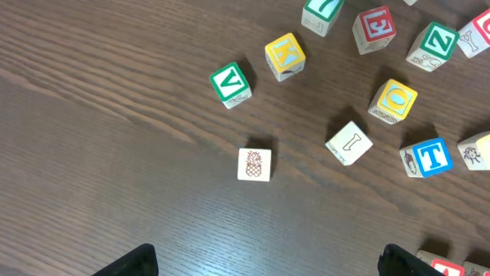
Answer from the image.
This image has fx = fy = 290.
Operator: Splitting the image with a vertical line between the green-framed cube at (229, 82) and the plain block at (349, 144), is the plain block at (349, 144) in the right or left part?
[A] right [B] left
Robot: A
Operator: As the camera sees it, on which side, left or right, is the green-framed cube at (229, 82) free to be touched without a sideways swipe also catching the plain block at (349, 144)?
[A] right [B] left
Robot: B
